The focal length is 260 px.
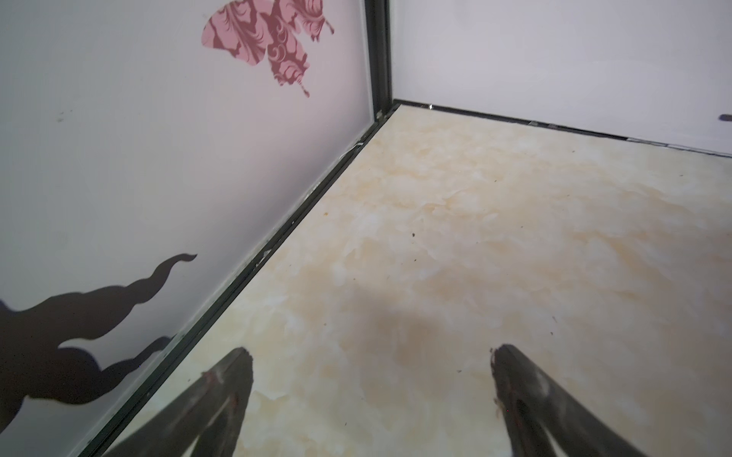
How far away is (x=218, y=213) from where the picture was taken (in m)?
0.282

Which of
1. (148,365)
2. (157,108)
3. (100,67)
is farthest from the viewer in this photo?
(148,365)

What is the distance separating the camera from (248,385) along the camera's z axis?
3.73 inches

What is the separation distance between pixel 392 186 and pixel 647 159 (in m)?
0.316

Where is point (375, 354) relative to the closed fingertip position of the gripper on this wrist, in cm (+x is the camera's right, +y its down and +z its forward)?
(0.5, 5.1, 11.0)

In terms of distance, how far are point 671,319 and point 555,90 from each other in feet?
1.016

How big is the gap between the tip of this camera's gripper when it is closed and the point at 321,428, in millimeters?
124

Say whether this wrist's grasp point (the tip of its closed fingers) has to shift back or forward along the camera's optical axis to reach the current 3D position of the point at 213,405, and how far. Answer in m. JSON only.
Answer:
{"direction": "back", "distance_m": 0.019}

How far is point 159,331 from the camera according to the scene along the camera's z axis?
10.33 inches

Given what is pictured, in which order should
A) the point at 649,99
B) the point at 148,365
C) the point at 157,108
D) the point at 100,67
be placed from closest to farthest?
1. the point at 100,67
2. the point at 157,108
3. the point at 148,365
4. the point at 649,99

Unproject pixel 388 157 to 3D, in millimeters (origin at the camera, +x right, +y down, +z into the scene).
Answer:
(26, -81, 366)

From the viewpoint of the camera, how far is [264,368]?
0.205m

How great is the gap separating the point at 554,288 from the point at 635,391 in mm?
76

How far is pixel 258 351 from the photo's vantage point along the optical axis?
0.214 metres

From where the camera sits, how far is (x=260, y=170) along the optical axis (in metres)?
0.314

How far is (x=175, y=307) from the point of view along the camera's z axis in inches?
10.61

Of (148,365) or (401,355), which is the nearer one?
(401,355)

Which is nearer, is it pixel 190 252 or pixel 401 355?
pixel 401 355

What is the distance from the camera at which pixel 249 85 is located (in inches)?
10.74

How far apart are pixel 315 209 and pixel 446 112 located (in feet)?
0.970

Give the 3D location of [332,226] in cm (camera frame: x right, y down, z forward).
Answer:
(-4.3, 0.9, 29.4)

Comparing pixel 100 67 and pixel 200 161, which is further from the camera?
pixel 200 161

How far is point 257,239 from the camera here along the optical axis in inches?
13.29

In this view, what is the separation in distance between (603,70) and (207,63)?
1.556ft

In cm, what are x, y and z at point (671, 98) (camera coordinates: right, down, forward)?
(38.6, -14.3, 32.6)

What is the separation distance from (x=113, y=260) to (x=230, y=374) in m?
0.216

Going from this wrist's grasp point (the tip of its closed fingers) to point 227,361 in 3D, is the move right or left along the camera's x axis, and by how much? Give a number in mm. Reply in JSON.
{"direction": "left", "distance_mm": 45}
